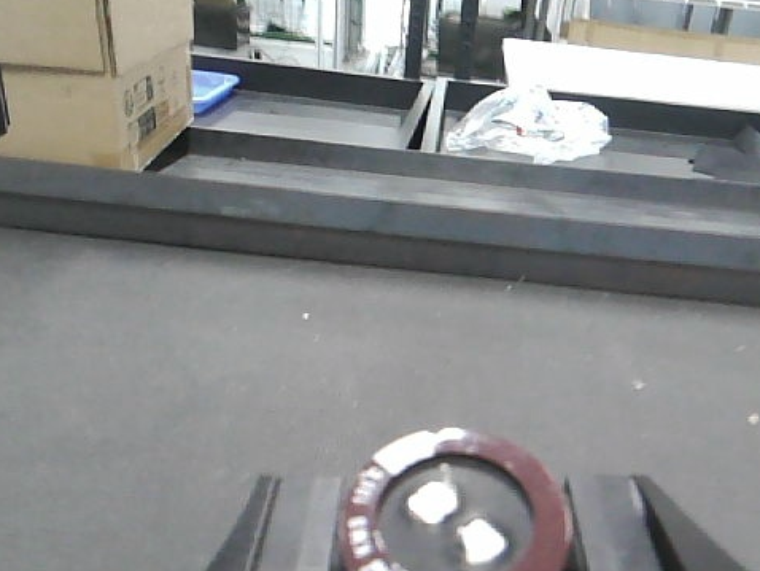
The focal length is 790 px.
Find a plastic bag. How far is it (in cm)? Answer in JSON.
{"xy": [519, 121], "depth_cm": 146.1}
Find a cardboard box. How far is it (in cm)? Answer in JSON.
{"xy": [69, 59], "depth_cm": 74.1}
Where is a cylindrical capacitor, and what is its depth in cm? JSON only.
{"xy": [455, 520], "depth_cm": 10.2}
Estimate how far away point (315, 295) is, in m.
0.760
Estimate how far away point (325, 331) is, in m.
0.704
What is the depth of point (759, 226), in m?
1.015
